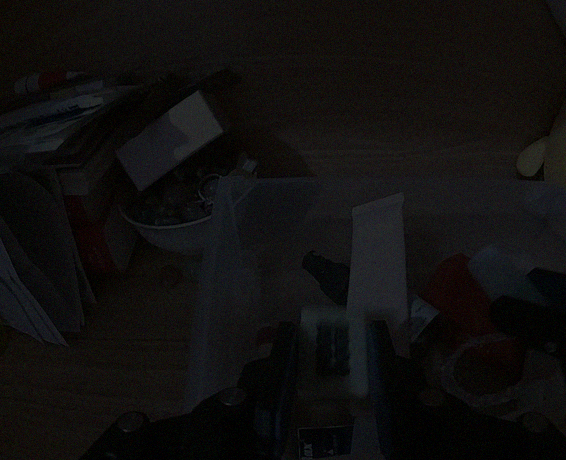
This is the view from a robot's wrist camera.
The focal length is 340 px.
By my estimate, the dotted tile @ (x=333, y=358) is 110 millimetres from the camera.
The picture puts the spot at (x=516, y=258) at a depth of 246 millimetres.
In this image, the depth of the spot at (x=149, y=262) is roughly 264 millimetres.
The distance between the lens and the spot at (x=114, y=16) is 214 millimetres.
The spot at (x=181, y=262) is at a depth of 261 millimetres.
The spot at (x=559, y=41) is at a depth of 221 millimetres.
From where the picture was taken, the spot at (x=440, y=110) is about 281 millimetres away.
